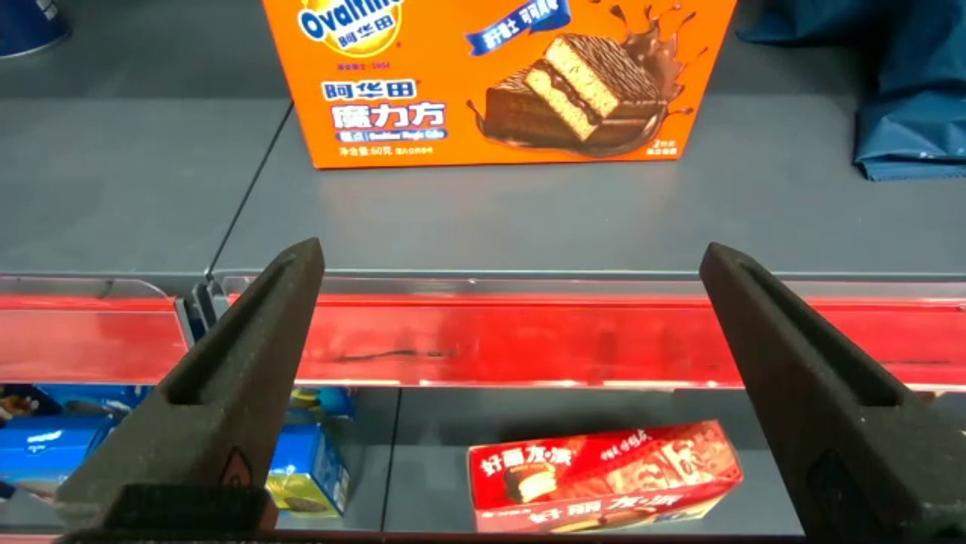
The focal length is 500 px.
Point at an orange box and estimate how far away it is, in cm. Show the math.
Position in the image: (498, 76)
Edge pixels: (289, 84), (707, 84)
Size in pixels = 707 − 289 = 418 px
Actual size ≈ 18.8 cm
Distance from the camera = focal length × actual size / size in pixels = 500 × 18.8 / 418 = 22.5 cm
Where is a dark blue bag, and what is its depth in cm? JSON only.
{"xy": [906, 76], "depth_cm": 25.2}
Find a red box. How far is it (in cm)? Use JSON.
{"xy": [604, 476], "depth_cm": 46.1}
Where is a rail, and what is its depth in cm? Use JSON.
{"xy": [498, 316], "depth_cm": 20.1}
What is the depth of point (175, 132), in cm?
27.6
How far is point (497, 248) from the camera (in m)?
0.22
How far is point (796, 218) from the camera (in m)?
0.23
